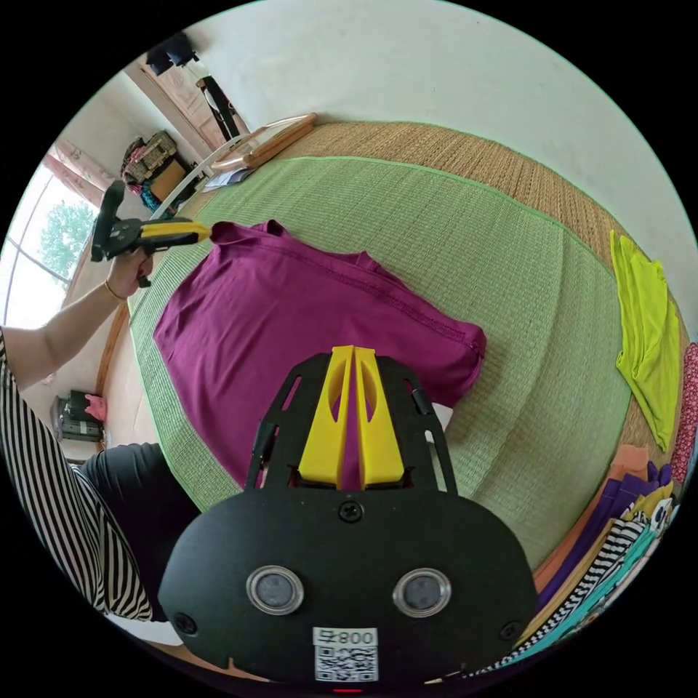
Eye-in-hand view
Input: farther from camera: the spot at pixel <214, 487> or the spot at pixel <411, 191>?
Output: the spot at pixel <411, 191>
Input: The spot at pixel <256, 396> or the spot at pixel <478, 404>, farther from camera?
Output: the spot at pixel <256, 396>
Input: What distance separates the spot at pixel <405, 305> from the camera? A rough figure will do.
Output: 235mm
